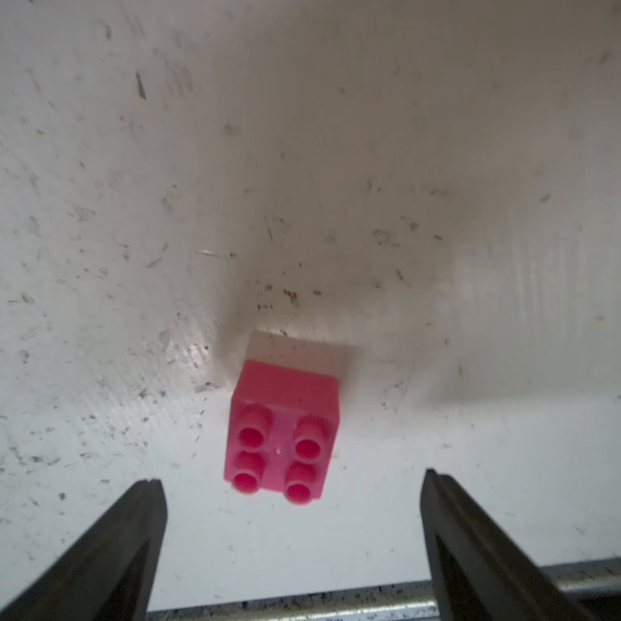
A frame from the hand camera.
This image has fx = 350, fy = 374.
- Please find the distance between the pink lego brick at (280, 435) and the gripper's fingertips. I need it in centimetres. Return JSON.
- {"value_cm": 1.7}
